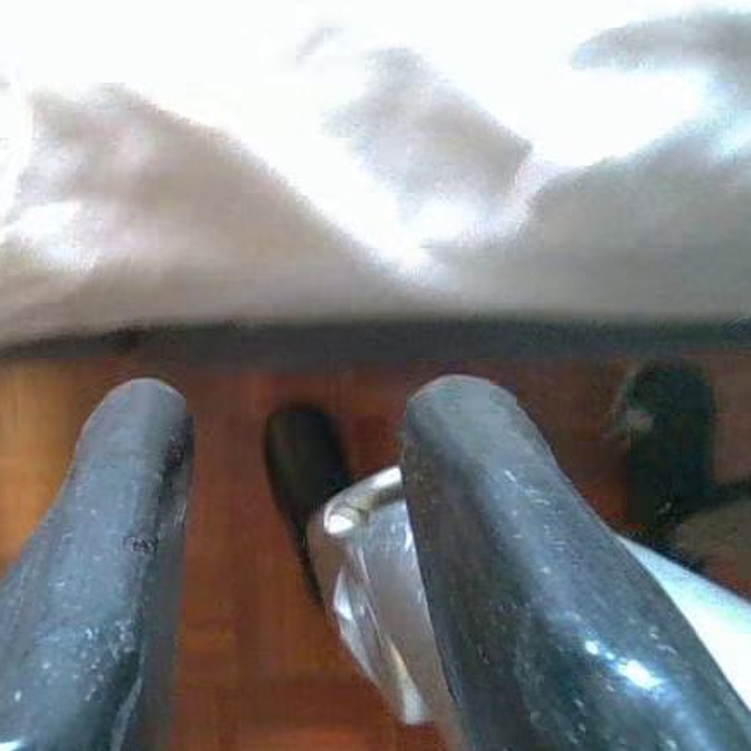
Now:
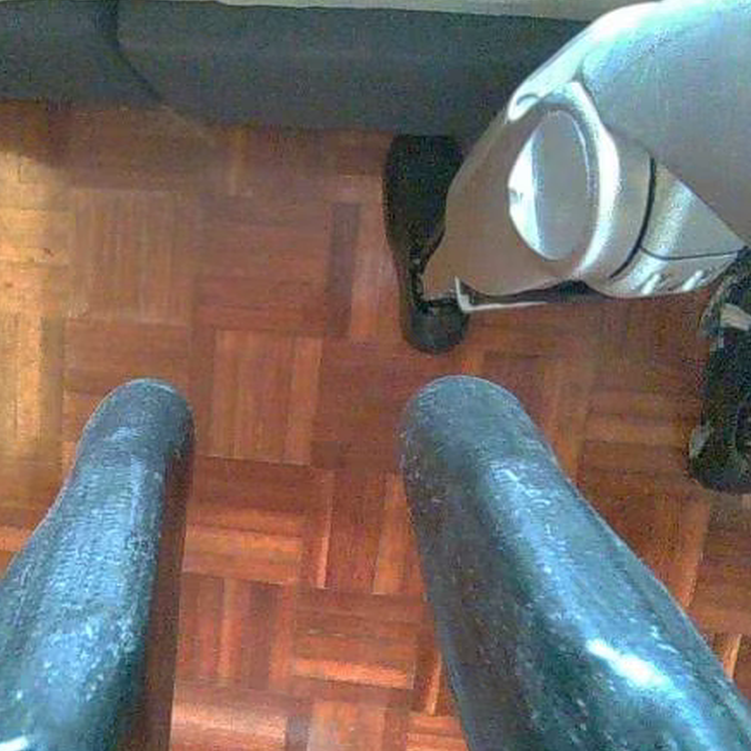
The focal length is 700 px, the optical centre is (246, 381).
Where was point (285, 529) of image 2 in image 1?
[349, 744]
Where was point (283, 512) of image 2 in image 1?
[345, 727]
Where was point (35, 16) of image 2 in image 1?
[54, 350]
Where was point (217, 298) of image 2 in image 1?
[251, 521]
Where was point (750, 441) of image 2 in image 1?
out of view
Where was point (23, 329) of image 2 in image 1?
hidden
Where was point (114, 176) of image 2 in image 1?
hidden
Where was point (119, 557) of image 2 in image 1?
on the gripper
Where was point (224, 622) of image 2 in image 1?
out of view
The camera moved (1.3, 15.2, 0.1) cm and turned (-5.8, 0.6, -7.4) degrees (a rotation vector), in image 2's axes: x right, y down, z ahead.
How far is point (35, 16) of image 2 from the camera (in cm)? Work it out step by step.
Match in image 1: (54, 350)
Lens distortion: small
Without the rotation = (54, 350) rotated by (5.8, -0.6, 7.4) degrees = (54, 253)
Disparity in y = 253 − 16 = 237 px
Pixels from centre = 253 − 381 = -128 px
Depth = (focal length × move down − pixels from centre × move ahead) ÷ disparity = (700 × 15.2 − (-128) × 0.1) ÷ 237 = (10640 − (-12.8)) ÷ 237 = 10652.8 ÷ 237 = 44.9 cm
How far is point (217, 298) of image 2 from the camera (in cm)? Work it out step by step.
Match in image 1: (251, 521)
Lens distortion: small
Without the rotation = (251, 521) rotated by (5.8, -0.6, 7.4) degrees = (230, 448)
Disparity in y = 448 − 298 = 150 px
Pixels from centre = 448 − 381 = 67 px
Depth = (focal length × move down − pixels from centre × move ahead) ÷ disparity = (700 × 15.2 − 67 × 0.1) ÷ 150 = (10640 − 6.7) ÷ 150 = 10633.3 ÷ 150 = 70.9 cm
